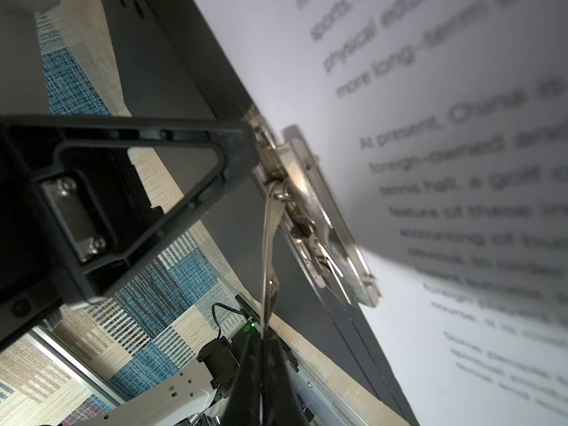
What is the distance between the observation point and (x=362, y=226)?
0.296ft

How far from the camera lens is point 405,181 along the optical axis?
2.59 inches

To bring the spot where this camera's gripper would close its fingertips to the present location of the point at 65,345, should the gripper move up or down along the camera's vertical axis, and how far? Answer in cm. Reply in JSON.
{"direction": "down", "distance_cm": 25.8}

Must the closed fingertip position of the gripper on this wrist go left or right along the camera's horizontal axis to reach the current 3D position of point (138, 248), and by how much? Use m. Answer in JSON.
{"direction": "left", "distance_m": 0.050}

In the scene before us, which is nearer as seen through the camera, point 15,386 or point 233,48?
point 233,48

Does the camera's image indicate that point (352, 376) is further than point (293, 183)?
Yes

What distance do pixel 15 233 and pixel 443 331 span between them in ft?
0.51

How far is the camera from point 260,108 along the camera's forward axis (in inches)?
3.54

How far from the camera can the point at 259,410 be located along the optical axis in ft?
0.20

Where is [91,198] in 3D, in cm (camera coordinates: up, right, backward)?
(0.5, -7.4, -8.5)

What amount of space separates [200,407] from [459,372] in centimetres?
40.6

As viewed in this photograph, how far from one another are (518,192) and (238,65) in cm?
8.2

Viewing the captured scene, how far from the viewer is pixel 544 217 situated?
1.94 inches

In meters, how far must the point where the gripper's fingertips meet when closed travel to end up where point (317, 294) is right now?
0.07

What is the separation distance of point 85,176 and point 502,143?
11.9 centimetres

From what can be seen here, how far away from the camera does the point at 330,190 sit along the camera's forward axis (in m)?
0.09

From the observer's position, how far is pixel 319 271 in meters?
0.14

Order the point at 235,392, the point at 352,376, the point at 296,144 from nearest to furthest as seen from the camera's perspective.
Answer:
the point at 235,392
the point at 296,144
the point at 352,376

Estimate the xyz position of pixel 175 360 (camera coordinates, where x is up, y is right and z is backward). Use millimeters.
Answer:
(-436, -346, -734)

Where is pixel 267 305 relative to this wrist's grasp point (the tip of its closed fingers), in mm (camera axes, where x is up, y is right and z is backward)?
(12, 3, -9)

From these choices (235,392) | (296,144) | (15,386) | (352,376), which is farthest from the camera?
(15,386)

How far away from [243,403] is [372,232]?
0.06m

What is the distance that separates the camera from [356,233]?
0.10 m

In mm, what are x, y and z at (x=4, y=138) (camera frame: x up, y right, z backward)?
(23, -91, -69)

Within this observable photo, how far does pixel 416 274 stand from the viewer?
0.08 m

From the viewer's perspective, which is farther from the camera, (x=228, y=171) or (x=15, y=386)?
(x=15, y=386)

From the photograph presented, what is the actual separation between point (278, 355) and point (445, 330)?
0.06m
